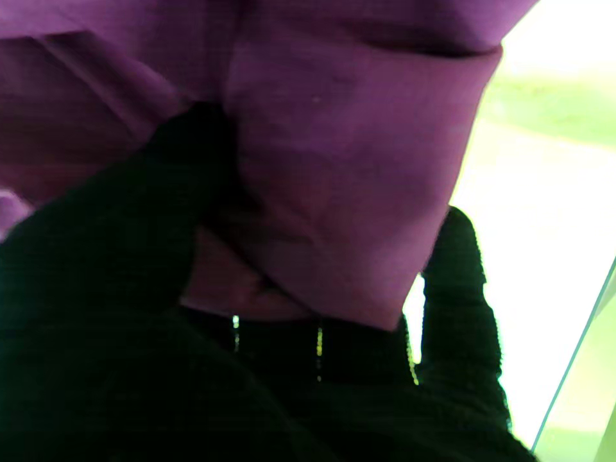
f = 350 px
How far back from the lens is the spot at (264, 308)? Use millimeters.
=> 108
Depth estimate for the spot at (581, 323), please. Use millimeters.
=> 441
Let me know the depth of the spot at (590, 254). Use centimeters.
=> 42.6
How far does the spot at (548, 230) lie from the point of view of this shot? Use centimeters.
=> 43.8
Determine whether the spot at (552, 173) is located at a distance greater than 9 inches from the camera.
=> Yes
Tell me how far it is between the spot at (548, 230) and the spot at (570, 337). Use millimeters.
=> 131
